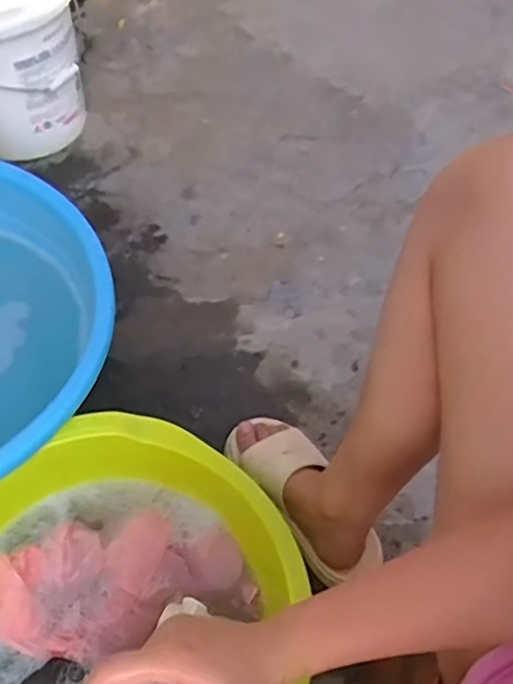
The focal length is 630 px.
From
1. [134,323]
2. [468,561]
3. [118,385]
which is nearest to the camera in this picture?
[468,561]

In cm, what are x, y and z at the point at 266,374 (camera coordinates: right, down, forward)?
(1.3, 4.8, 90.7)

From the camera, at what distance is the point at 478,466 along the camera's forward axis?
480 mm

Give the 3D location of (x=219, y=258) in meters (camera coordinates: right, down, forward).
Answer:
(-0.061, -0.135, 1.047)

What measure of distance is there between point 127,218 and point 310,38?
1.917 ft

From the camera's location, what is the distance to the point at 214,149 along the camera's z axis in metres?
1.229

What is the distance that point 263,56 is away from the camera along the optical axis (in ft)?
4.298

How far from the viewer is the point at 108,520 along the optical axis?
69.1 cm

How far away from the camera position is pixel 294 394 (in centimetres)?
89.5

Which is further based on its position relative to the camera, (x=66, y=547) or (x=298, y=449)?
(x=298, y=449)

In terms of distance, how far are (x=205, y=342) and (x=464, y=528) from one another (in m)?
0.553

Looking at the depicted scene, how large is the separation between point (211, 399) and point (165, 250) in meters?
0.281

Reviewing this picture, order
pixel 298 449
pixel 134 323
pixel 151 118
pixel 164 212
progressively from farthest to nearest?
pixel 151 118 → pixel 164 212 → pixel 134 323 → pixel 298 449

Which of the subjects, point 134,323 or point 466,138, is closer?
point 134,323

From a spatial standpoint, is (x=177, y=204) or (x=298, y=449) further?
(x=177, y=204)

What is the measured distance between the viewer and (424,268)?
488mm

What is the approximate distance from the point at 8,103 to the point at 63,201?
0.389m

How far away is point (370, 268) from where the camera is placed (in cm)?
103.4

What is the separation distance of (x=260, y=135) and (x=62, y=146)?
365 mm

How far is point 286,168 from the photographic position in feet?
3.857

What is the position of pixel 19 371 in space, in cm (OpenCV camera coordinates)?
(-29.3, 3.6, 76.2)

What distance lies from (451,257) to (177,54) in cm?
109.0

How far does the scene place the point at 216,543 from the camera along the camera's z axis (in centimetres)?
68.7
